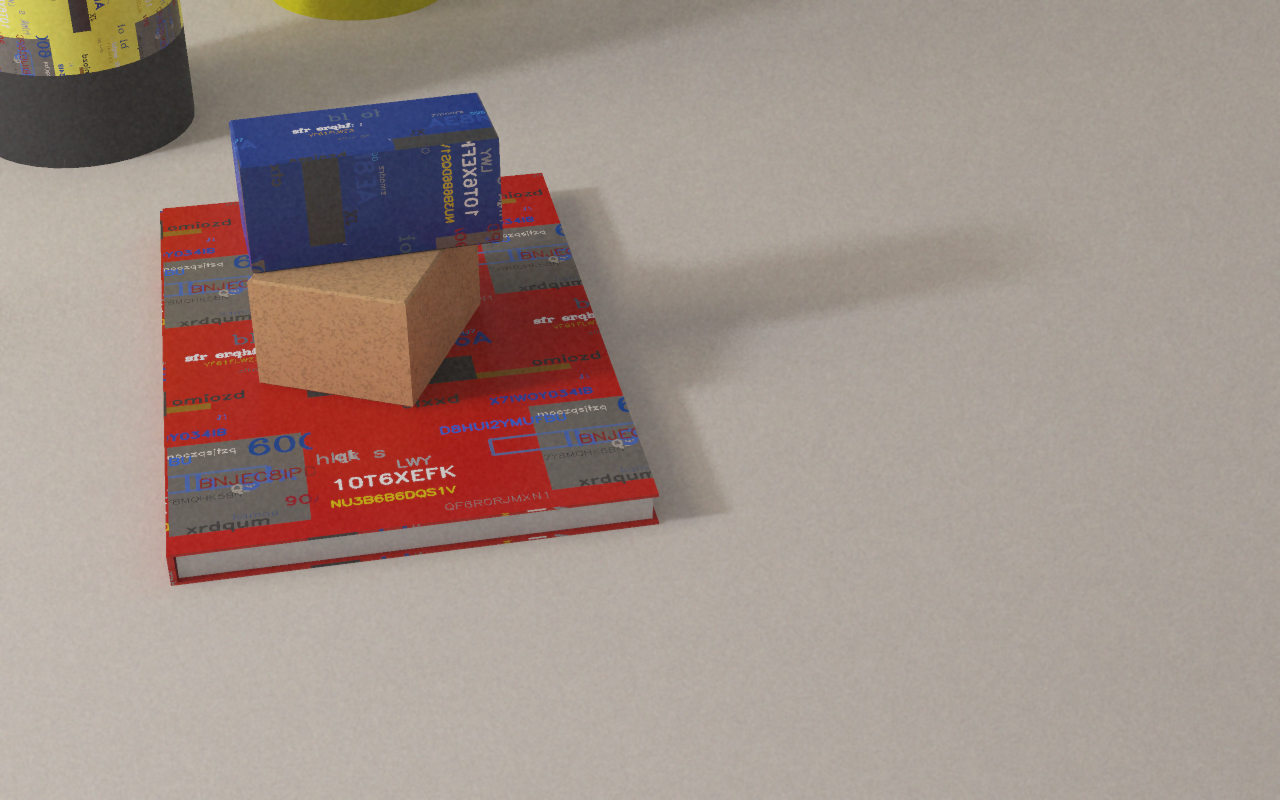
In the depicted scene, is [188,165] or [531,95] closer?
[188,165]

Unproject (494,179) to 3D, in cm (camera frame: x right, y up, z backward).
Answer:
(-4.6, 6.9, -62.0)

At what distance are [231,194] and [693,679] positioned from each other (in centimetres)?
32.8

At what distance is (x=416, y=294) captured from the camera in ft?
2.003

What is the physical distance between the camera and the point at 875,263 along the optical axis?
0.723m

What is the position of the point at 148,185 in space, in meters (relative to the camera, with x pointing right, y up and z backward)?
(-0.193, 0.084, -0.772)

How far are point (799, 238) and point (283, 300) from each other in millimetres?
214

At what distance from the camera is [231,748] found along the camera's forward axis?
513 millimetres

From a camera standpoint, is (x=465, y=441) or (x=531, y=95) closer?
(x=465, y=441)

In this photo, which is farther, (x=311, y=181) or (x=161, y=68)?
(x=161, y=68)

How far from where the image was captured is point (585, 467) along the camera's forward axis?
0.598 m

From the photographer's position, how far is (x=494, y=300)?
679 mm

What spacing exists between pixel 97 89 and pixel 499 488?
0.288 metres

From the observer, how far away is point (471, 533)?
583 millimetres

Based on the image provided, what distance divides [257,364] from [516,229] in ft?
0.423

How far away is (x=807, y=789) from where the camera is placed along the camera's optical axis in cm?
50.2

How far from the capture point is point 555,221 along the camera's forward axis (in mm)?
726
